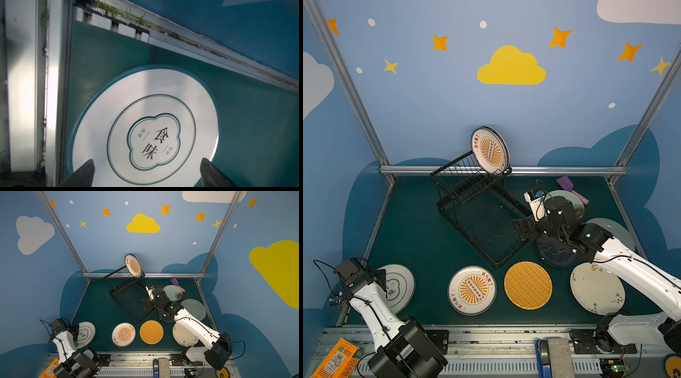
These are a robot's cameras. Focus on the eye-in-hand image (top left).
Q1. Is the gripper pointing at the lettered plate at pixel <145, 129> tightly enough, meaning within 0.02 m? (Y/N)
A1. Y

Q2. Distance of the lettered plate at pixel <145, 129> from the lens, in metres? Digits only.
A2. 0.146

